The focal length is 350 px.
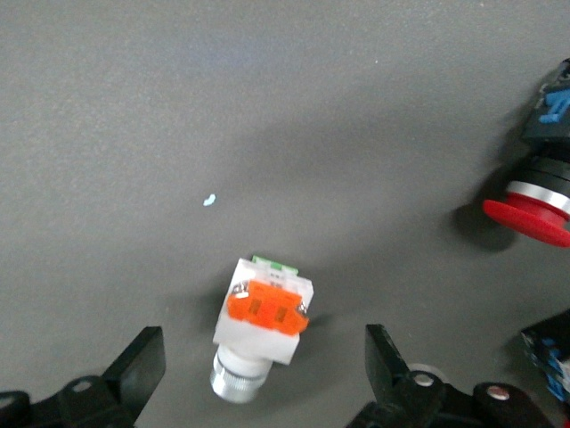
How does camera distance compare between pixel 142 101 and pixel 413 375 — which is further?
pixel 142 101

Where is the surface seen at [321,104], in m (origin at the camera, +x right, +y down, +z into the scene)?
(0.015, -0.051, 0.156)

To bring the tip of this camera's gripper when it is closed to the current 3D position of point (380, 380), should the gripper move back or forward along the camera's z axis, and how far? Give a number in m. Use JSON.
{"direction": "back", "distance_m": 0.038}

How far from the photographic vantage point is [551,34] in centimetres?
15.2

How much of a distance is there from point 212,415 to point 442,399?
147 mm

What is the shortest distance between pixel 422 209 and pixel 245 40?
11.4cm

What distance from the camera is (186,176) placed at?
16.2 cm

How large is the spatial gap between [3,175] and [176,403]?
147 mm

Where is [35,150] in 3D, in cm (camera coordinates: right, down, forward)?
(-11.6, -3.1, 15.7)

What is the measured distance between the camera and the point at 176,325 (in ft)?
0.598

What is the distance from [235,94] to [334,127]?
0.154 ft

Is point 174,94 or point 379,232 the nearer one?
point 174,94

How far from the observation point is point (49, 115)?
153mm

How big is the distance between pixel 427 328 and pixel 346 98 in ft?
0.424

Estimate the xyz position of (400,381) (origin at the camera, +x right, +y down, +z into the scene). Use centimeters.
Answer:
(3.6, 5.3, 11.1)

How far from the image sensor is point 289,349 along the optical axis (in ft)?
0.510

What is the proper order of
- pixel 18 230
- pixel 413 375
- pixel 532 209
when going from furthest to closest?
1. pixel 18 230
2. pixel 532 209
3. pixel 413 375

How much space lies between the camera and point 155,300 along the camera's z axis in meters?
0.178

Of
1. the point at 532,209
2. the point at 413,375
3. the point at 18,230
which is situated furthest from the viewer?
the point at 18,230

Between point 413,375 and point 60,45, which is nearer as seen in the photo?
point 413,375

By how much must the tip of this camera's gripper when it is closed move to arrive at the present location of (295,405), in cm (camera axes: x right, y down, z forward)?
(1.5, 4.6, 3.4)

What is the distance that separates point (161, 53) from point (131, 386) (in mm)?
133

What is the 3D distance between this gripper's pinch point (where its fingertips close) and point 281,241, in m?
0.052

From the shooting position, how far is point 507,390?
0.315ft

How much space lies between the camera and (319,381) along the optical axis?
0.638 feet

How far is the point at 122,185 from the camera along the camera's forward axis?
162mm

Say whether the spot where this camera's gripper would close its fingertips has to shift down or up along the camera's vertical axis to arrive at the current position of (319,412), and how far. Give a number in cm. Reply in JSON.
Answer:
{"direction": "down", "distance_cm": 5.1}
